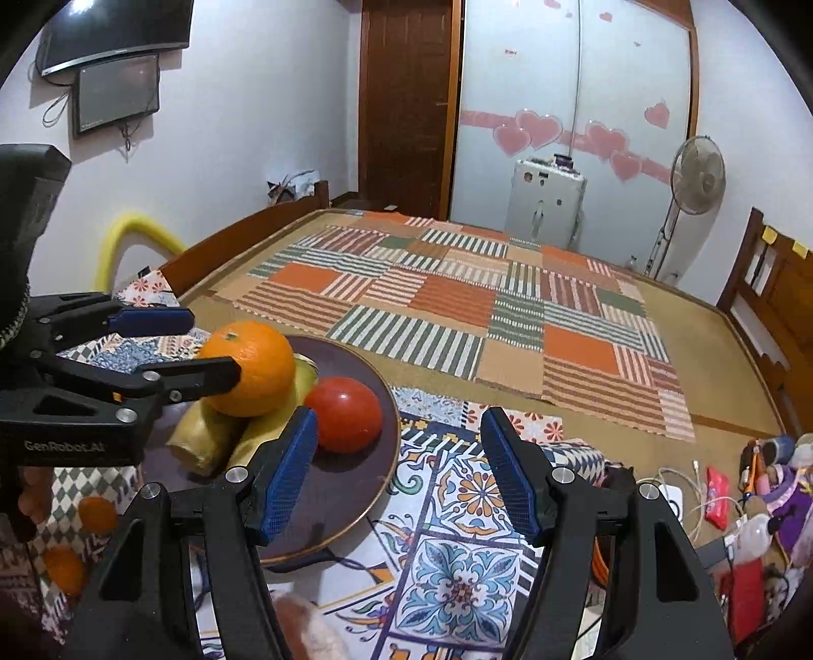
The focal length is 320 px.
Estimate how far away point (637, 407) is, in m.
0.469
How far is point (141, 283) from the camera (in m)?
0.570
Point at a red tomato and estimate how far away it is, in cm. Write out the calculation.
Pixel: (345, 406)
Edges: (332, 377), (358, 450)
Span in the image = √((358 - 332)² + (450 - 377)²) = 77 px
True span ≈ 4.7 cm
Depth = focal length · true span / span in the image = 320 · 4.7 / 77 = 19.5 cm
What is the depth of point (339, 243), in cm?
97.2
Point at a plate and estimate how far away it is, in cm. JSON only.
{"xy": [343, 487], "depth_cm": 17.2}
